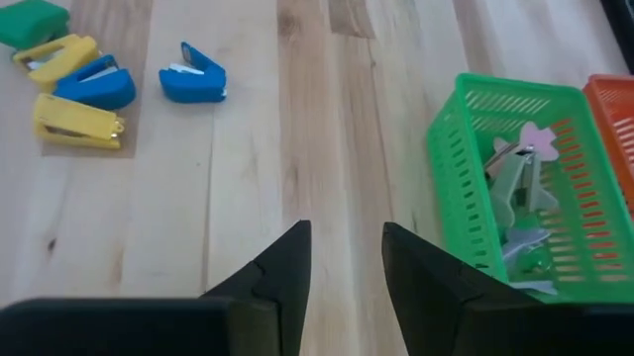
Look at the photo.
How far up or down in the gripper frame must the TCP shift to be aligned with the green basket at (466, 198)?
2.5 cm down
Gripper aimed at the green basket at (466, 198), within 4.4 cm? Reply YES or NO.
NO
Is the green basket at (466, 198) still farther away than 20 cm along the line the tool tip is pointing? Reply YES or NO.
NO
